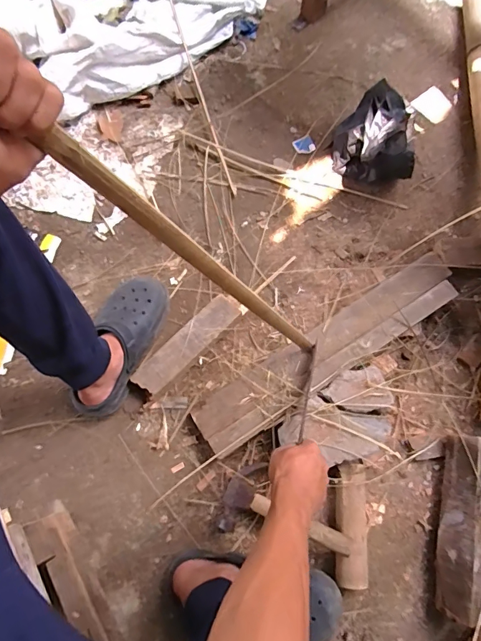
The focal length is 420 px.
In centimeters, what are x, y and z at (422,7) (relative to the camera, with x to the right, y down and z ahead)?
(44.9, -77.4, 102.8)

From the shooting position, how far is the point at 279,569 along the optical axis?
1.178 feet

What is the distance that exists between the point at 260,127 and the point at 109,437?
29.09 inches

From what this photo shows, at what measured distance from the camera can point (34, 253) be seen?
19.43 inches

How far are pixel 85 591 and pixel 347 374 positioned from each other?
0.54 m

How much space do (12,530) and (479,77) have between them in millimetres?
1209

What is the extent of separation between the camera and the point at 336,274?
2.843ft

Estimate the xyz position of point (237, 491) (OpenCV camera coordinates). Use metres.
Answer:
(-0.005, 0.293, 0.713)

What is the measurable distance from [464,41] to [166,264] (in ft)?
2.80

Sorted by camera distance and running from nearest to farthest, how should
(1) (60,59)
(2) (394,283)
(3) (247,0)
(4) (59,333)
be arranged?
(4) (59,333), (2) (394,283), (1) (60,59), (3) (247,0)

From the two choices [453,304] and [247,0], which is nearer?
[453,304]

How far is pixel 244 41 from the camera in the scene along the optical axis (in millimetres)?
1020

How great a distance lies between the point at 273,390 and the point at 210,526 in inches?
10.22

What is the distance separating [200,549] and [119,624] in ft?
0.55

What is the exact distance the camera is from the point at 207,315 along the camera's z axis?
2.615 ft

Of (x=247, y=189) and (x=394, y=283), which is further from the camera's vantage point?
(x=247, y=189)

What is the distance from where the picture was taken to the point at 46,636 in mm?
337

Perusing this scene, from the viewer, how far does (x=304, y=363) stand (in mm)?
754

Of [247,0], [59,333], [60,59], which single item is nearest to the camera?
[59,333]

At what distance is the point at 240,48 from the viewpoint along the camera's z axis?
3.350ft

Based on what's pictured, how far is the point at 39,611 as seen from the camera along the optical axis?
1.136ft

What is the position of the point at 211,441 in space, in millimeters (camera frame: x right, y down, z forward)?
(-49, 207, 710)
